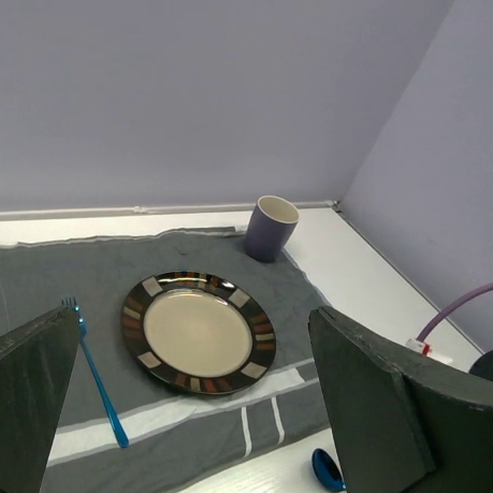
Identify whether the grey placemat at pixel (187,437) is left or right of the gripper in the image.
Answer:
Confirmed: left.
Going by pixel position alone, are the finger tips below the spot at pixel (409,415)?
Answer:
No.
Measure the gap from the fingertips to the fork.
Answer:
About 392 mm.
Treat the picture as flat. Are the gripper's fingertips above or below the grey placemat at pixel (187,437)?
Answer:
The gripper's fingertips appear above the grey placemat at pixel (187,437) in the picture.
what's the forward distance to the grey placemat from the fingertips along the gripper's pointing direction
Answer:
Roughly 65 mm.
